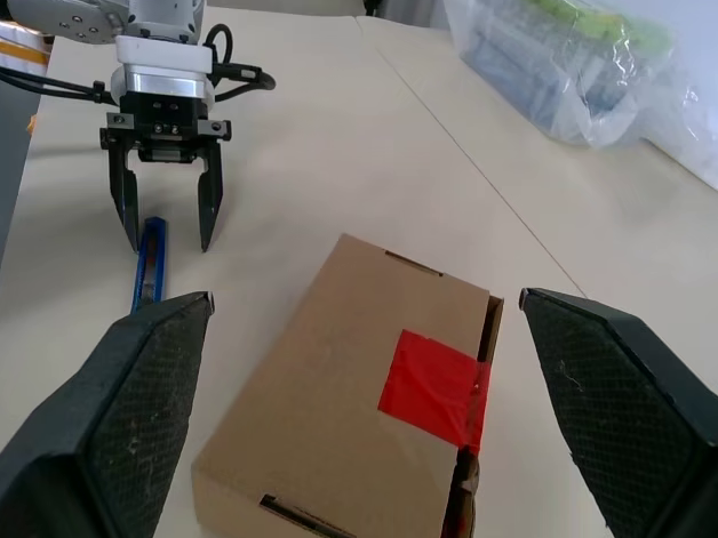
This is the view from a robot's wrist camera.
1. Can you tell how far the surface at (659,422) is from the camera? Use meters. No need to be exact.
From the viewpoint of this photo, the surface at (659,422) is 0.06 m away.
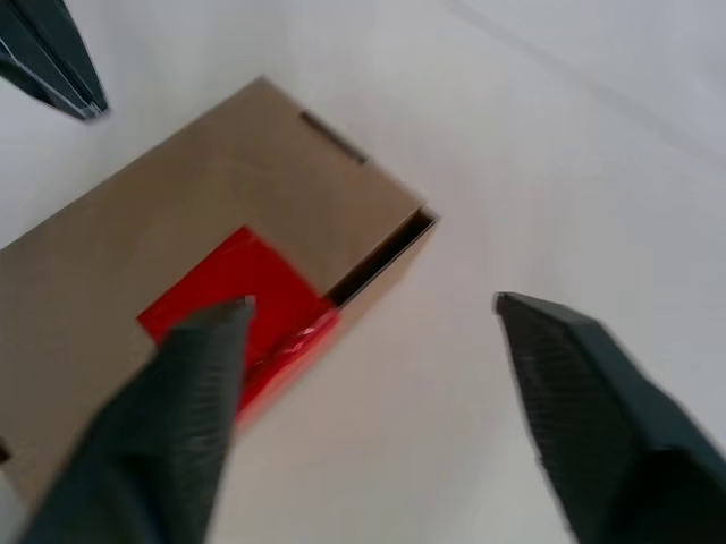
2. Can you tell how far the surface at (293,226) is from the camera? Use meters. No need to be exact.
From the viewpoint of this photo, the surface at (293,226) is 0.15 m away.
